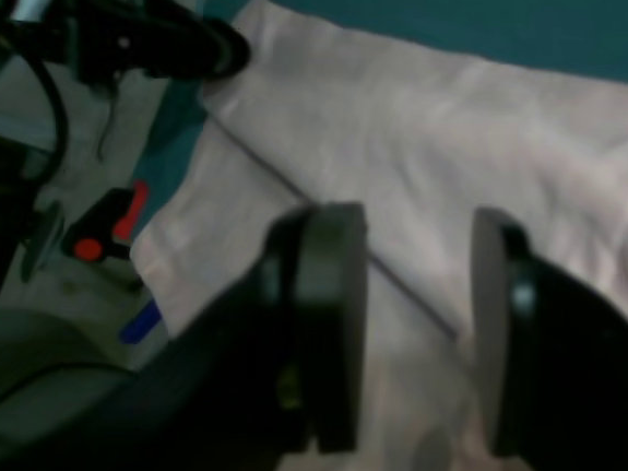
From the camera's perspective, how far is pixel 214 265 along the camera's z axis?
1.115 feet

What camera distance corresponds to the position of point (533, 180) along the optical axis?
17.7 cm

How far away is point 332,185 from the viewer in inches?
10.48

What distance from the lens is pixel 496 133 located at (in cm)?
19.6

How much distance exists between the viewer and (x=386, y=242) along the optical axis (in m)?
0.23

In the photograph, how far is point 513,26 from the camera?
8.00 inches

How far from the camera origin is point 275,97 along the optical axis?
1.092 ft

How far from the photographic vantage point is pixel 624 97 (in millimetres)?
158

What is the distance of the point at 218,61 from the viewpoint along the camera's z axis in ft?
1.23

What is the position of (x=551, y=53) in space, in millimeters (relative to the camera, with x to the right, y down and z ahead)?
(77, -60, 187)
